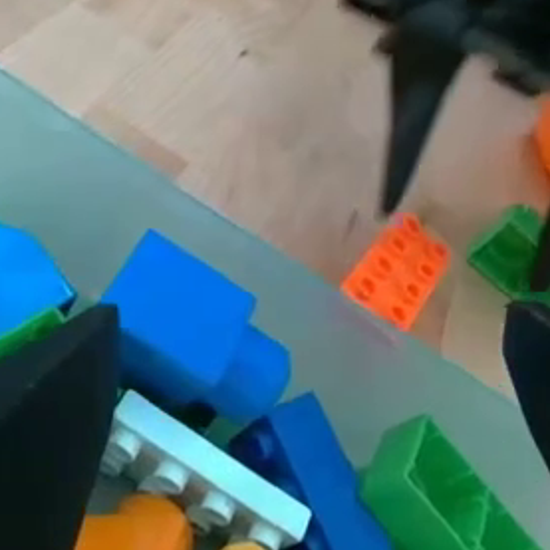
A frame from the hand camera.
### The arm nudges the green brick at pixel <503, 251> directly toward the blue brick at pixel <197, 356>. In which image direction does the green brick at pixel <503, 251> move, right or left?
Left.

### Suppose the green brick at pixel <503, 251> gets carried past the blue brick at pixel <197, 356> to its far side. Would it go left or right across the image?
Left.

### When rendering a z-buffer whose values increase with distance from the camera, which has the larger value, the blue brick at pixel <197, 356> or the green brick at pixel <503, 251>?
The green brick.

